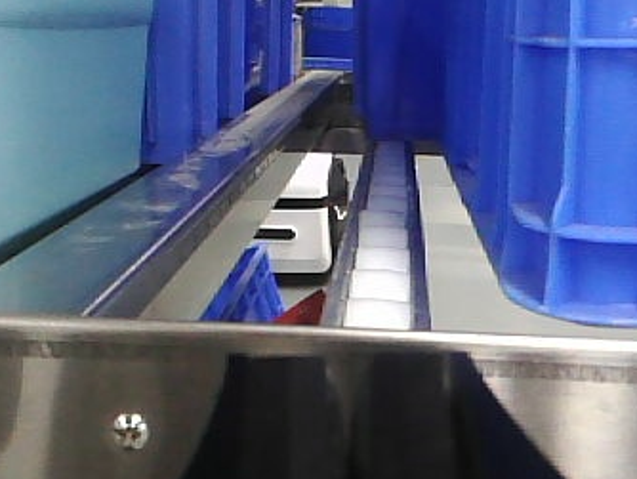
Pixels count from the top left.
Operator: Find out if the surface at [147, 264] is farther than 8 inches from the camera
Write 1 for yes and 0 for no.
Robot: 1
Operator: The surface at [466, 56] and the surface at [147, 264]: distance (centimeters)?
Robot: 25.8 centimeters.
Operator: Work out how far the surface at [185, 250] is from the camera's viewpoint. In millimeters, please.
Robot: 356 millimeters.
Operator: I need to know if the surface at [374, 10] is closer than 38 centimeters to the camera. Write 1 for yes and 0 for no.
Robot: 0
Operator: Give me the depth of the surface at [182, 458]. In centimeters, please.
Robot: 23.8 centimeters.
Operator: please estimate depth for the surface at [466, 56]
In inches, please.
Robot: 19.9 inches.
